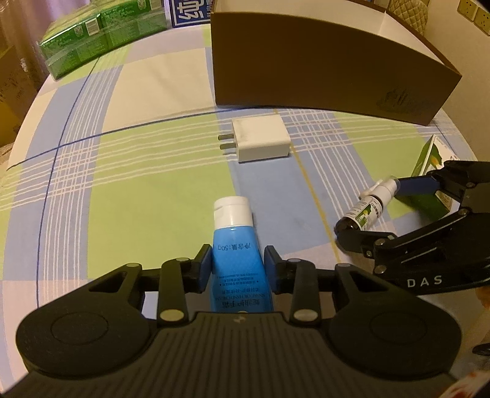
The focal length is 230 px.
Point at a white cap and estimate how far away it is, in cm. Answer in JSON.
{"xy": [232, 210], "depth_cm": 15.5}
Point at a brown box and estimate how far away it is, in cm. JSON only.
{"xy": [346, 55], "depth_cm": 18.7}
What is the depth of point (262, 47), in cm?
18.7
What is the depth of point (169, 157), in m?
0.223
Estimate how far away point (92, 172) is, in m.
0.213
